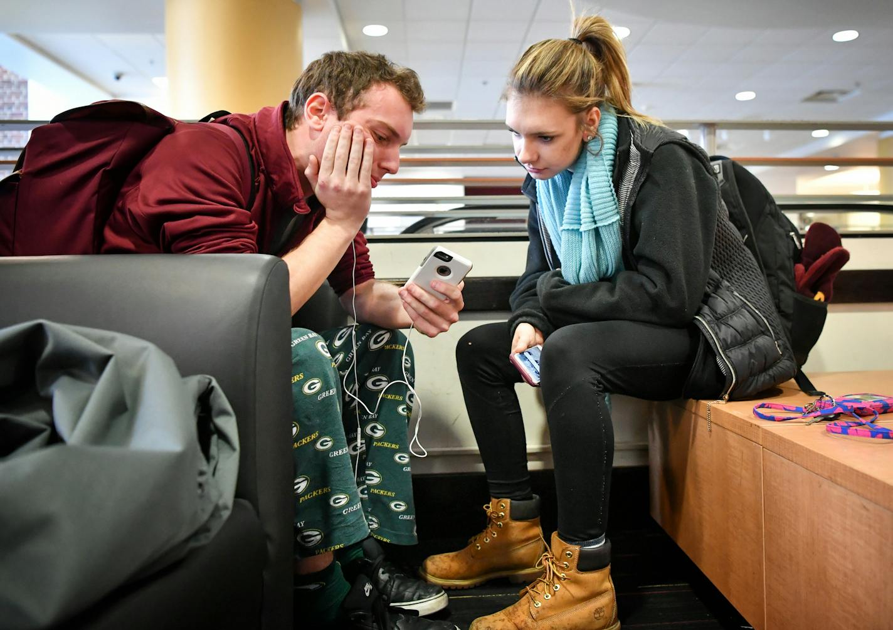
1. What is the distance between the camera and the tan timberland boot located at (494, 549)? Use m. Answer in JSON.
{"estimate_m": 1.82}
2. How far is the black backpack located at (772, 256) from where the picture was taken? Use m. Answer in JSON.
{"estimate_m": 1.84}
3. I'm trying to figure out if the light blue knit scarf or the surface at (879, 538) is closer to the camera. Which? Answer in JSON.
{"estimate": "surface at (879, 538)"}
4. How much farther into the scene does the surface at (587, 457) lie than the surface at (160, 327)? Use m. Answer in JSON.
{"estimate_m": 0.35}
5. Less than 3 meters from the camera: is that where the black sneaker located at (401, 583) is? Answer in JSON.
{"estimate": true}
6. How far does the camera sit from the surface at (357, 425)? Use m. Answer in JSON.
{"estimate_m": 1.79}
